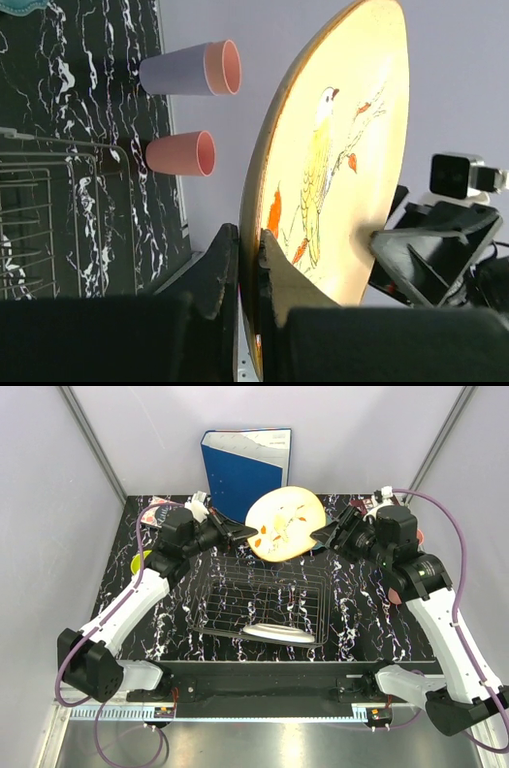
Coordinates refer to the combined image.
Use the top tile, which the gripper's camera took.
How wide do my fingers need to spread to hold the pink cup at (178, 152)? Around 6.9 cm, I'd say.
Check the length of the pink cup at (178, 152). About 11.9 cm, I think.
So how far away from us is the pink cup at (178, 152) in this picture? The camera is 62.7 cm from the pink cup at (178, 152).
Tell me which of the lavender cup at (187, 70) and the plate at (333, 157) sits nearer to the lens. The closer one is the plate.
